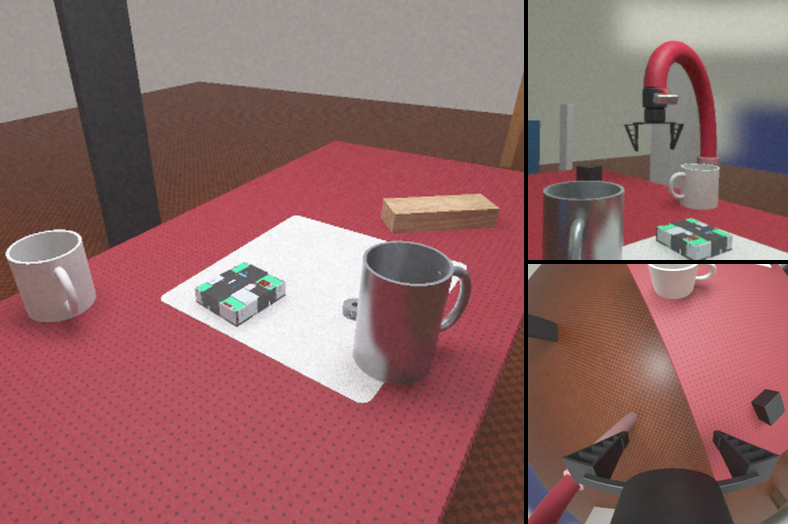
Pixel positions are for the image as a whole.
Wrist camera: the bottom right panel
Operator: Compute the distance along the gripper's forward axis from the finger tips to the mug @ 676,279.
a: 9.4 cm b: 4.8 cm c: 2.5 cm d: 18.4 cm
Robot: c
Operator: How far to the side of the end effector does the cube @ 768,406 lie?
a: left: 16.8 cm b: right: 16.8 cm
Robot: b
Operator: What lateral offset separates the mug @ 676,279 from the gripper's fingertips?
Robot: Right: 0.7 cm.
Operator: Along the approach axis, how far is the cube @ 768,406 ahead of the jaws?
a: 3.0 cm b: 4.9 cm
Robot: a
